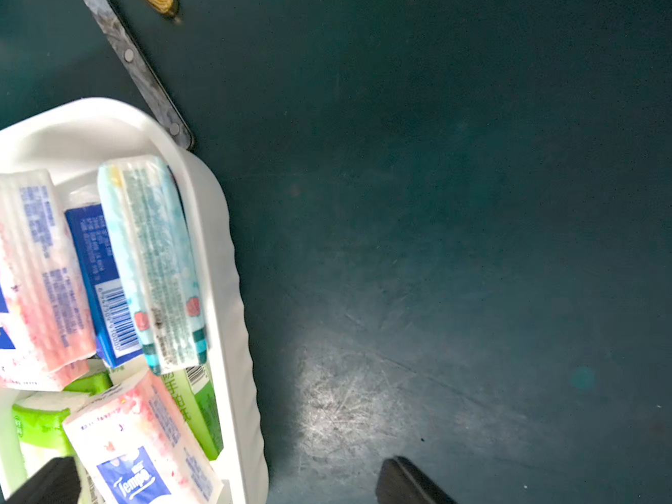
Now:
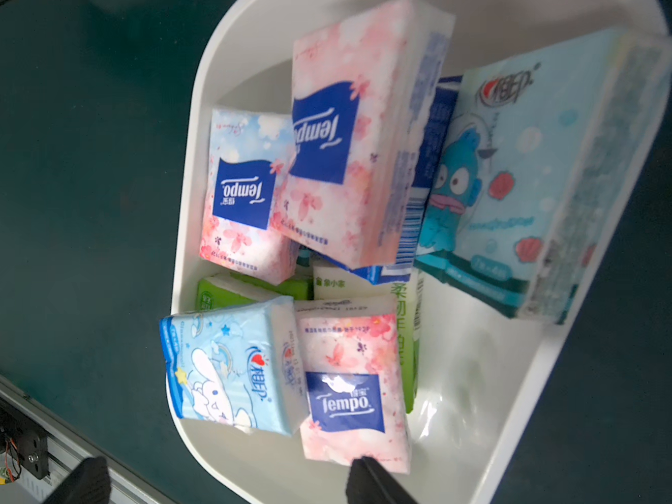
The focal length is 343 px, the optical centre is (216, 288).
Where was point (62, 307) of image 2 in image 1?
out of view
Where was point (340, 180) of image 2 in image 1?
[7, 310]
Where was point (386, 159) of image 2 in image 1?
[30, 284]
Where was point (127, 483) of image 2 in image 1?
out of view
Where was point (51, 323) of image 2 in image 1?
out of view
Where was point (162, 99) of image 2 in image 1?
out of view
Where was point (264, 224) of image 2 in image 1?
hidden
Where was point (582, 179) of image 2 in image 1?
[147, 260]
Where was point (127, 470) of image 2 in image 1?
out of view
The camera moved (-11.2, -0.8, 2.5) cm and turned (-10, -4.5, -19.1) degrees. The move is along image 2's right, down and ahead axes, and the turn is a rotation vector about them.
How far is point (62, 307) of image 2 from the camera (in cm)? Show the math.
Match in image 1: out of view, so can't triangulate
Depth by eye: about 37.1 cm
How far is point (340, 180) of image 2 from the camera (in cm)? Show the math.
Match in image 1: (7, 310)
Lens distortion: small, but non-square pixels can throw off triangulation
Depth by eye: about 11.9 cm
